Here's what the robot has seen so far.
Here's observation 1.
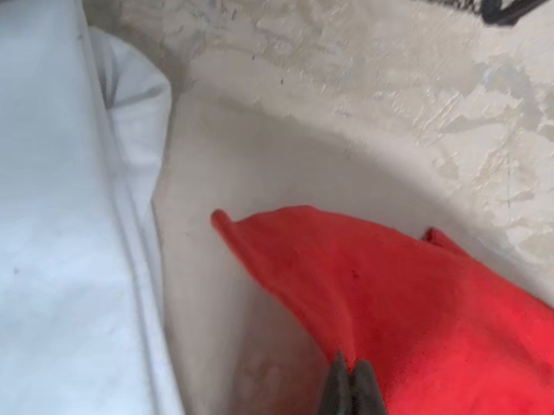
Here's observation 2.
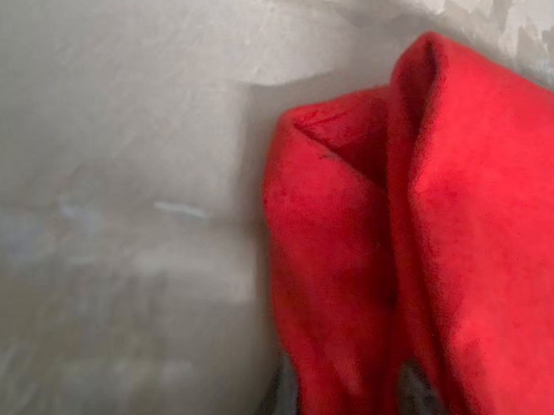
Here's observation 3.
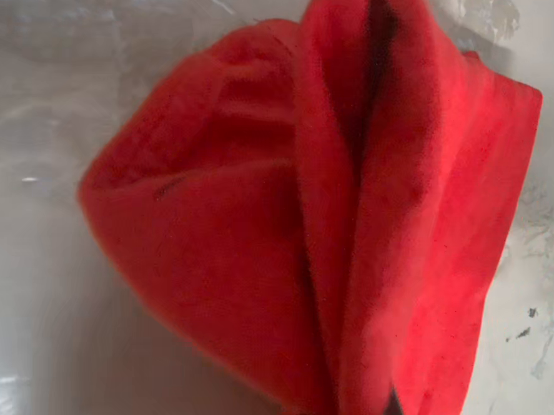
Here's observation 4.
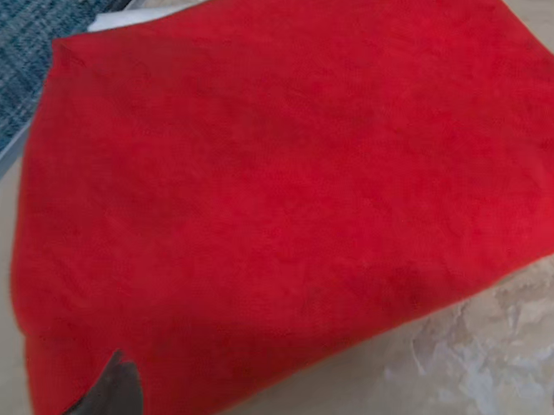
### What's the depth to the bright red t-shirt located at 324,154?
About 170 mm from the camera.

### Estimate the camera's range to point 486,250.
About 144 mm.

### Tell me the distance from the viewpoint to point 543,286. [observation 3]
Roughly 352 mm.

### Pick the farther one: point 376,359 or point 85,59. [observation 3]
The farther one is point 85,59.

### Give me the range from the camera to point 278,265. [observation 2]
105 mm, roughly.

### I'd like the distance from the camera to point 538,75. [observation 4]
Depth: 168 mm.

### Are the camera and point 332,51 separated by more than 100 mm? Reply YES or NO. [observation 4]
YES.

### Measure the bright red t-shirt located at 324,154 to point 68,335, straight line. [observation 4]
It's about 104 mm.

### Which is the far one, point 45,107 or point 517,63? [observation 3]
That's point 517,63.

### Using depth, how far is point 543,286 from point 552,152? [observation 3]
roughly 117 mm

